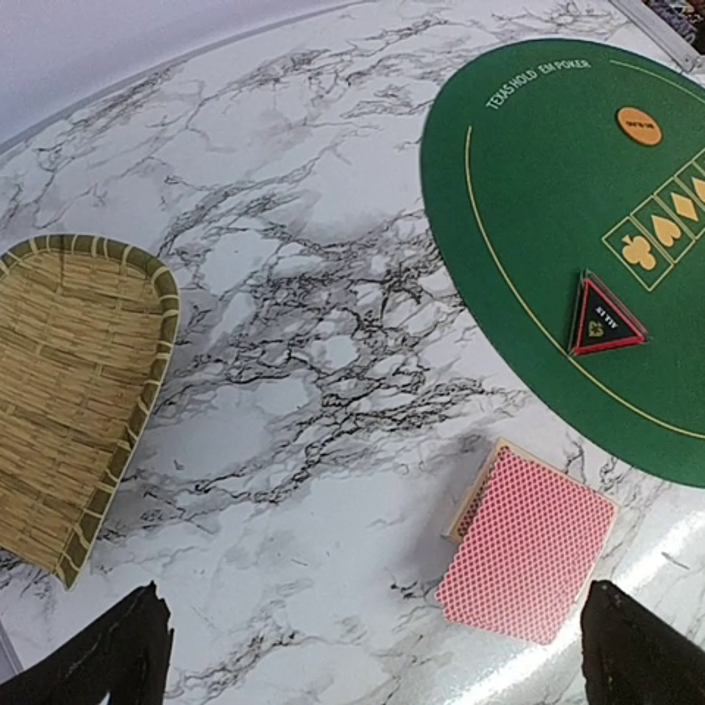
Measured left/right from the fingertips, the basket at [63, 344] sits 0.208 m left.
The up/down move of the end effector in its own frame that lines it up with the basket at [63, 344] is 0.023 m down.
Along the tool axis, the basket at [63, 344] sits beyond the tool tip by 0.207 m.
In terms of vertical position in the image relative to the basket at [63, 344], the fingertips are further down.
